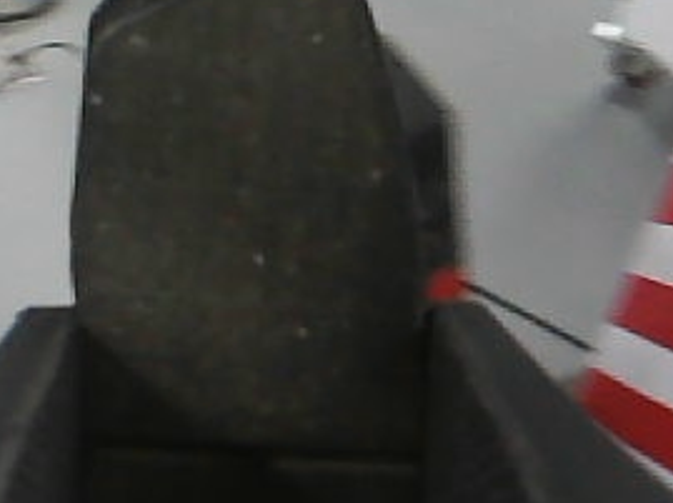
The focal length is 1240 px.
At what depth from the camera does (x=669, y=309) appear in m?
1.148

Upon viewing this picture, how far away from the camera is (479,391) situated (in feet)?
0.348

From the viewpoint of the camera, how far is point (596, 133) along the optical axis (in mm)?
1860

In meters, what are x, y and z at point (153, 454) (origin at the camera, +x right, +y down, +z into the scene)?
(-0.018, 0.019, 0.121)

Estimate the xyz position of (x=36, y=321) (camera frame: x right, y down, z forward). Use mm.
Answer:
(-29, 7, 120)

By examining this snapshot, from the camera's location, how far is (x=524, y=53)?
201.6 cm

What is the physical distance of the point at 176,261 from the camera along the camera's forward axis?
11.9 cm

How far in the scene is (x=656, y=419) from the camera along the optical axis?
47.39 inches

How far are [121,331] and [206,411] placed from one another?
0.011m

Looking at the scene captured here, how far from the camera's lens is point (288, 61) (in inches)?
4.79

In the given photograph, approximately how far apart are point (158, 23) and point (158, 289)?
0.088ft

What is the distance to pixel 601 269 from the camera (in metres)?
1.647

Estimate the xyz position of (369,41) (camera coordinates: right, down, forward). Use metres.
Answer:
(0.003, -0.021, 0.123)

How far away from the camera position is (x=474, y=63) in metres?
1.999
